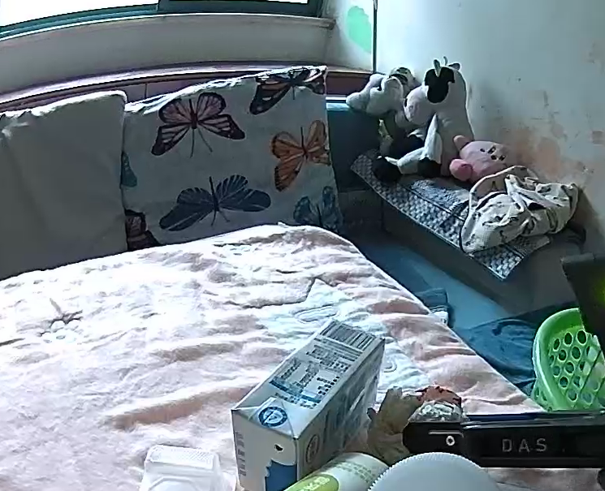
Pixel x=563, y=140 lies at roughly 114 centimeters from the camera.
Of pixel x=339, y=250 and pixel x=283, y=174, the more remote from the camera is pixel x=283, y=174.
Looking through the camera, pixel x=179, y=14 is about 178 centimeters away.
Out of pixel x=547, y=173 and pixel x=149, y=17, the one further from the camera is pixel x=149, y=17.
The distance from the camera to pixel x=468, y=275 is 117 centimeters.
